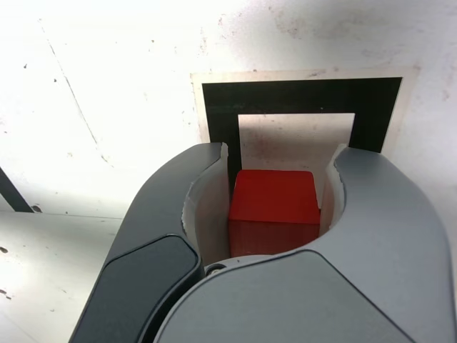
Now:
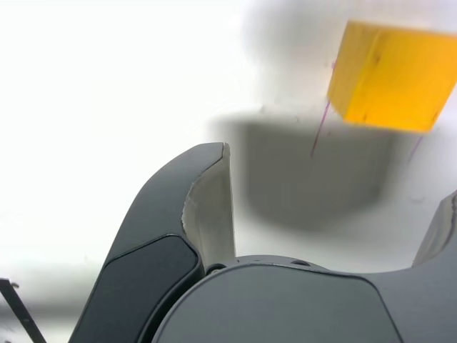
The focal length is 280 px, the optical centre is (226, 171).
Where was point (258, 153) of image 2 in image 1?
out of view
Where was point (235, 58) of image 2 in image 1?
out of view
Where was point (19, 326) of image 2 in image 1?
out of view
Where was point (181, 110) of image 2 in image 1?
out of view
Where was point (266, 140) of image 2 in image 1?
out of view
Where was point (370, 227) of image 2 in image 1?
out of view
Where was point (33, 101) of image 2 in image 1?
out of view
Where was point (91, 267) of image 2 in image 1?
out of view
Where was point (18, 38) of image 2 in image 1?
out of view
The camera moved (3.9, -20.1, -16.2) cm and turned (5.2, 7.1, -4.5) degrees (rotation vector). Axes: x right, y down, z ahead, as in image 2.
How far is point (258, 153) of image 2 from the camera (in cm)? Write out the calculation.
Match in image 1: out of view, so can't triangulate
Depth by eye: about 18.8 cm
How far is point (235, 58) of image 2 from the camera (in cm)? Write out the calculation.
Match in image 1: out of view, so can't triangulate
Depth by eye: about 15.8 cm
